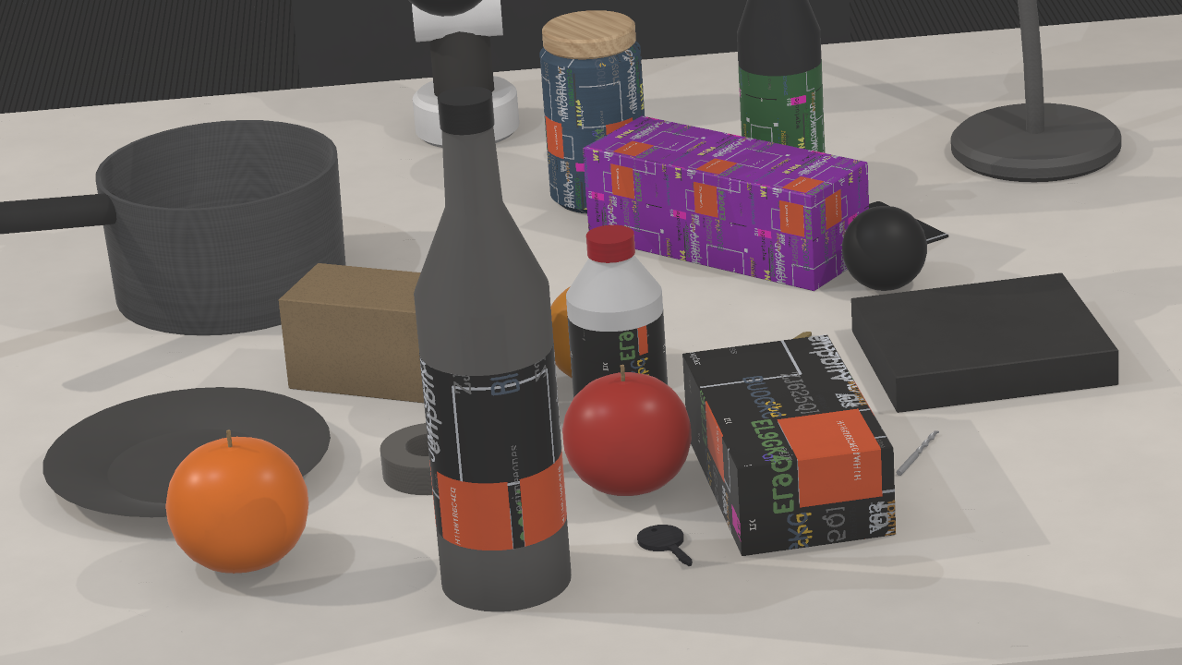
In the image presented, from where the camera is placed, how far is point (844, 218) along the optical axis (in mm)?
2232

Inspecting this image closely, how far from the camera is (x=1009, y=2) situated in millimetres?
5580

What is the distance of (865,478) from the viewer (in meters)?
1.874

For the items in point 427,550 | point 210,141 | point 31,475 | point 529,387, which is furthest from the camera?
point 210,141

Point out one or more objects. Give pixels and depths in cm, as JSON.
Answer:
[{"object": "ball", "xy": [884, 247], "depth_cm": 217.8}]

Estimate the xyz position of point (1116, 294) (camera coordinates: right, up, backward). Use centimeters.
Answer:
(35.8, 2.6, -218.4)

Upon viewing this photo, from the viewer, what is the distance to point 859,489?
73.86 inches

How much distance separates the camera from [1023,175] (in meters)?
2.369

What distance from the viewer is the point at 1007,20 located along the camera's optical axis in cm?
549.3

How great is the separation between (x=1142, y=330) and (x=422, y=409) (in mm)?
480

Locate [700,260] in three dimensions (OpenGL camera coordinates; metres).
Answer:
(0.078, 0.051, -2.273)

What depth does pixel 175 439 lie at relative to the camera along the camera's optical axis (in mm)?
2064

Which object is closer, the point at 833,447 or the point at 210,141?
the point at 833,447

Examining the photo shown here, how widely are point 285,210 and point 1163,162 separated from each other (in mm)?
667

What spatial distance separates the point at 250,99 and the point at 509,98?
0.831 ft

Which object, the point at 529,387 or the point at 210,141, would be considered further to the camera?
the point at 210,141

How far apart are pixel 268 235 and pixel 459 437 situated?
0.443m

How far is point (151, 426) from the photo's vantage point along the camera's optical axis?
2075mm
